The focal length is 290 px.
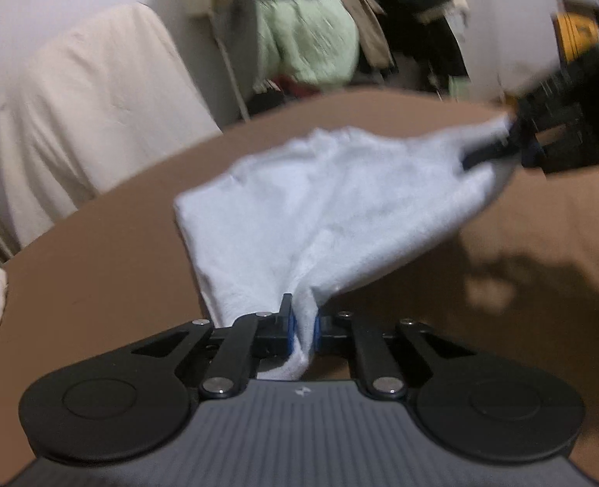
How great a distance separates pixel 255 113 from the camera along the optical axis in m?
1.105

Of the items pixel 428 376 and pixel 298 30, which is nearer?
pixel 428 376

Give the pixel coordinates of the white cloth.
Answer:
[329,211]

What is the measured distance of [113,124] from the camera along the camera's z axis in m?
0.721

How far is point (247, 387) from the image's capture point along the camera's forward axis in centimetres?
6.5

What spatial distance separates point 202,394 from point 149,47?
41.31 inches

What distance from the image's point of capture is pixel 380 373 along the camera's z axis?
67 millimetres

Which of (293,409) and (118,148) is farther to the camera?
(118,148)

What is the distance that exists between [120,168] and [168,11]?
716 millimetres

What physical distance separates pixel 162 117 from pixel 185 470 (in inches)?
39.00

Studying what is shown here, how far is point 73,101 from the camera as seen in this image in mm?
624

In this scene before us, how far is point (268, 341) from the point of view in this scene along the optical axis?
98 millimetres

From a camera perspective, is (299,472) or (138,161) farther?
(138,161)

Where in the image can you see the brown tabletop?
[103, 265]

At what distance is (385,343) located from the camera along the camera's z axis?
8.4 cm

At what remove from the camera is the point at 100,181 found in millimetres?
736

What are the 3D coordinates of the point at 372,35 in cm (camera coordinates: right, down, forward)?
(34.5, -98.3, 108.0)

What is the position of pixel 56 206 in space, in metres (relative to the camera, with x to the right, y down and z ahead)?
(-0.823, -0.127, 0.714)
